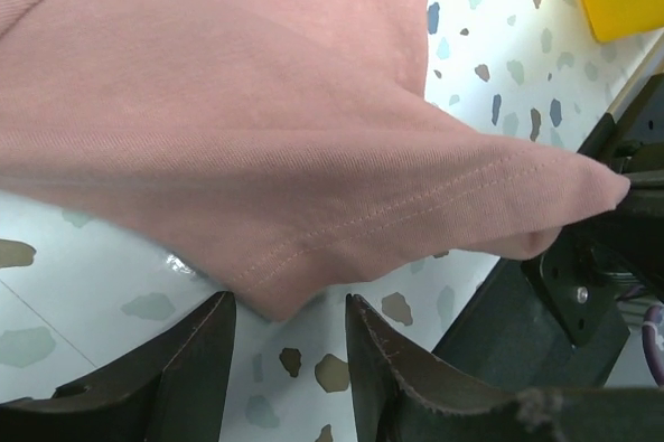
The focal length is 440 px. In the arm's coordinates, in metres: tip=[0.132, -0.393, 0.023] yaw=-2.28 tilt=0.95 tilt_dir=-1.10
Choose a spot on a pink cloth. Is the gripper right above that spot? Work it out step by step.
Pink cloth: at (227, 107)
Going straight down, the gripper lands at: (285, 302)
Offset right in the image ≈ -0.022 m
Offset up in the image ≈ 0.064 m
Image right, in the arm's axes = (cos(yaw), sin(yaw)) = (cos(-2.28), sin(-2.28)) = (-0.651, -0.759)
Image up, in the arm's axes = (-sin(yaw), cos(yaw)) = (0.759, -0.651)
Move = offset right * image right + offset up * image up = -0.022 * (-0.651, -0.759) + 0.064 * (0.759, -0.651) = (0.063, -0.025) m
Goal = tip + move = (0.132, -0.393) + (0.063, -0.025) = (0.195, -0.418) m
Length of the move = sqrt(0.063^2 + (-0.025)^2) = 0.068 m
Lined up (within 0.02 m)? 0.068 >= 0.02, so no
